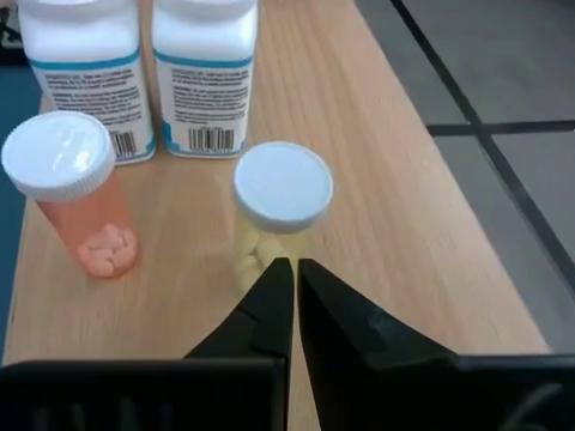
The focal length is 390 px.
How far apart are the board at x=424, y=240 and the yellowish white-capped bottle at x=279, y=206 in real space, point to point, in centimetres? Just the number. 9.6
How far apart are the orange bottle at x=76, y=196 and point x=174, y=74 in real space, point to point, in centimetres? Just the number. 6.3
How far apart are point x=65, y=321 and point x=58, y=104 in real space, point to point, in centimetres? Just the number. 7.7
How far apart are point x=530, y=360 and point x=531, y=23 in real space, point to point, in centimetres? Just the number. 292.4
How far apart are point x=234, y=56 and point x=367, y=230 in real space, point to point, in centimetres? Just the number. 8.9
